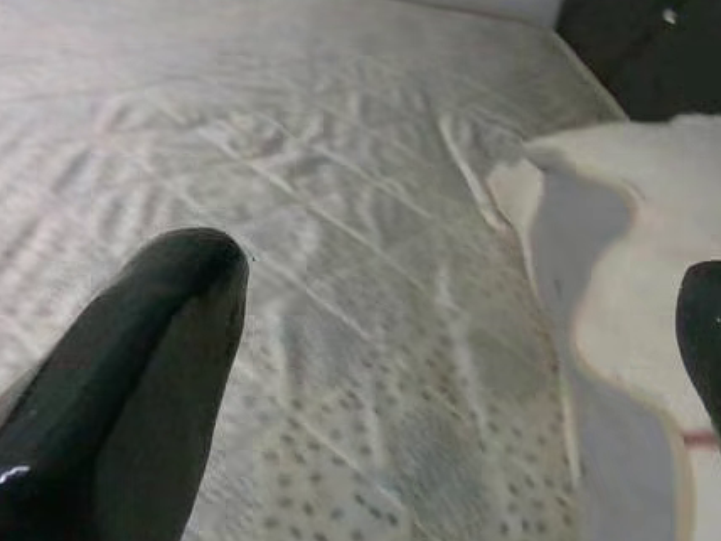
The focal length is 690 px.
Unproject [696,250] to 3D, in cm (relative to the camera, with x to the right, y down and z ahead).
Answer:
(22.8, -1.4, 44.4)

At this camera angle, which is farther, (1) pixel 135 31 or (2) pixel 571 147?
(1) pixel 135 31

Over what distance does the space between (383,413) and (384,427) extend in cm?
1.2

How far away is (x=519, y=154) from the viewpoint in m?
0.696

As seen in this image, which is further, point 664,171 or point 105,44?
point 105,44

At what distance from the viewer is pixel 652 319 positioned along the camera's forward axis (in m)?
0.419

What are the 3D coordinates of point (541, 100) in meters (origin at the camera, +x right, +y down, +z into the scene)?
(0.278, -0.261, 1.015)

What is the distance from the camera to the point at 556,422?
1.667 feet

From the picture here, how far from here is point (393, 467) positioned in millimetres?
449

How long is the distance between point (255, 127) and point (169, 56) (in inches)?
8.05

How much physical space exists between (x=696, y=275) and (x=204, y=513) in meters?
0.360

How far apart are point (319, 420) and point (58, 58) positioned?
1.979 ft

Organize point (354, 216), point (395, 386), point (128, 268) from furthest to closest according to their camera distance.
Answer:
point (354, 216) → point (395, 386) → point (128, 268)

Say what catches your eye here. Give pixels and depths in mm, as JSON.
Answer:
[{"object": "pillow", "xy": [686, 250], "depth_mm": 448}]

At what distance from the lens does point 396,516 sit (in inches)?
16.61

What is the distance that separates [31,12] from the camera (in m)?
0.923

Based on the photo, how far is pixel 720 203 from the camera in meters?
0.481

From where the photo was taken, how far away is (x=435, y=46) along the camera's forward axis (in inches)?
44.21
